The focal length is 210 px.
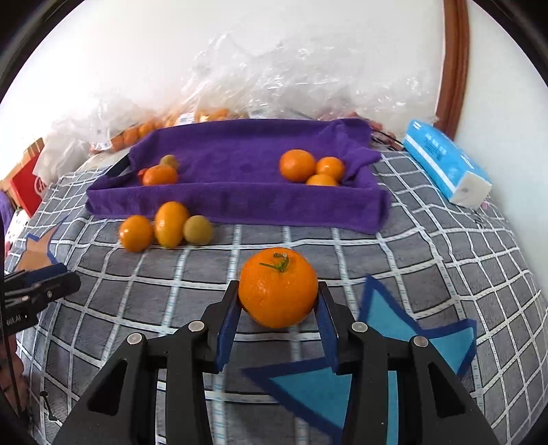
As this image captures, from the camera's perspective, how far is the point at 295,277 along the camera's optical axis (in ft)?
0.323

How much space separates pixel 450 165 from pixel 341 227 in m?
0.189

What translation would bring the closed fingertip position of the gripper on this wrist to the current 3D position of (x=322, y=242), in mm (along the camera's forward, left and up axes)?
(41, -36, 29)

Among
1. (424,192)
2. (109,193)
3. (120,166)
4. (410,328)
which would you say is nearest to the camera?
(410,328)

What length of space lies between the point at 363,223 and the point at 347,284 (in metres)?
0.060

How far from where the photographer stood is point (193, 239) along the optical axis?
0.528 ft

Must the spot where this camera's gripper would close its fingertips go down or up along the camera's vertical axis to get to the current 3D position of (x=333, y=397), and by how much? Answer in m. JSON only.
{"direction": "down", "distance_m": 0.051}

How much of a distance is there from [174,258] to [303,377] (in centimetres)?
13.1

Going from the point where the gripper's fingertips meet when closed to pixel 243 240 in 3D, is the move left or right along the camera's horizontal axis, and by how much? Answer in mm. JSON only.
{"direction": "left", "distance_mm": 30}

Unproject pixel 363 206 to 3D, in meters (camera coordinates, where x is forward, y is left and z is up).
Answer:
(0.167, -0.072, 0.023)

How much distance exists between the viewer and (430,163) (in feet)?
0.776

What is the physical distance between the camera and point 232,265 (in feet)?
0.512

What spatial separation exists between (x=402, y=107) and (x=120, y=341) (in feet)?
1.836

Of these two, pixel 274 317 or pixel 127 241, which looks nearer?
pixel 274 317

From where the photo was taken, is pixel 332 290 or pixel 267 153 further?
pixel 267 153

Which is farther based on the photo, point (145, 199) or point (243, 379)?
point (145, 199)

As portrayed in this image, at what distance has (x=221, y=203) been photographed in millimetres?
174

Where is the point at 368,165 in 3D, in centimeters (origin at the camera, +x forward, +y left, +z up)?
(19.9, -9.4, 7.0)

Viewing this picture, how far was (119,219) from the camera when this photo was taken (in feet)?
0.627

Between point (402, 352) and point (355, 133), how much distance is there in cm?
32.2

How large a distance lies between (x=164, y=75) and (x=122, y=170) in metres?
0.332

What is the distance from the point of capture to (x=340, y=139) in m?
0.259

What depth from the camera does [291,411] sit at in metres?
0.079

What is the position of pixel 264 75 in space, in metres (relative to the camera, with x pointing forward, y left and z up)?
(0.318, 0.025, 0.300)

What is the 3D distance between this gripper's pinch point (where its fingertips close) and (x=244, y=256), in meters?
0.046

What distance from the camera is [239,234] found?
0.179m

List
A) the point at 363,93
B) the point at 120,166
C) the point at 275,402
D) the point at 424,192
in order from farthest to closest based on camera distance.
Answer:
1. the point at 363,93
2. the point at 120,166
3. the point at 424,192
4. the point at 275,402
